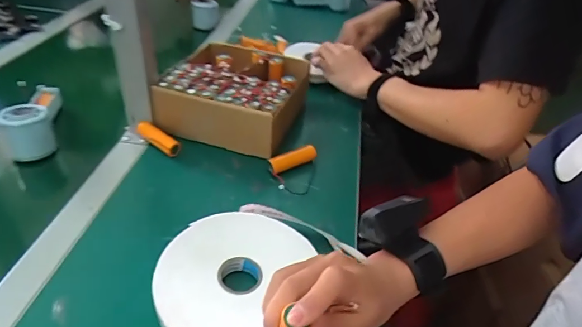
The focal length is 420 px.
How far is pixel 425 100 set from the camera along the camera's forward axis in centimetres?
59.8

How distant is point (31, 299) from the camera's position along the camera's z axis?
385 millimetres

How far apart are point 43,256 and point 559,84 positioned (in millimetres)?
644

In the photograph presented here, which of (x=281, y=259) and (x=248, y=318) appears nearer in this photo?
(x=248, y=318)

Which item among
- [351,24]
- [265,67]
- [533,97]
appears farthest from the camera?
[351,24]

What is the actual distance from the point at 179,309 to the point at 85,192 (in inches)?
9.02

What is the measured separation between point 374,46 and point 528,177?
553mm

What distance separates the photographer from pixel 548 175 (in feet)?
1.346

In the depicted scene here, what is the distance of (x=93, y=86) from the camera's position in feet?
3.982

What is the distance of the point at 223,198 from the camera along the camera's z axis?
521mm

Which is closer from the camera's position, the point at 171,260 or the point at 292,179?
the point at 171,260

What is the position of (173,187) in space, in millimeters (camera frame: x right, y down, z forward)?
(-147, 30, 524)

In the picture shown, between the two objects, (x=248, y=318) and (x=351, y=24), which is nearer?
(x=248, y=318)

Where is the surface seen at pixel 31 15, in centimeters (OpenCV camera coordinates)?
(-59.0, -33.7, 94.4)

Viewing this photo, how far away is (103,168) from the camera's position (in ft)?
1.806

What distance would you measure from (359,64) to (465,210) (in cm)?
36.0

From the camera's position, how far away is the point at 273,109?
1.834 feet

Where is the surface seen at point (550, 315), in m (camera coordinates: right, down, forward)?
(0.214, 0.125, 0.349)

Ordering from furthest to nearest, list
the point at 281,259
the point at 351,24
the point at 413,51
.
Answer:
the point at 351,24, the point at 413,51, the point at 281,259

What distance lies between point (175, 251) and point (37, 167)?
0.276 m

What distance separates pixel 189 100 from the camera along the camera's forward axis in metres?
0.565

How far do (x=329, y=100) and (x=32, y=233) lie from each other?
24.90 inches

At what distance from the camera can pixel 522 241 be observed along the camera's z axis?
41.4 cm
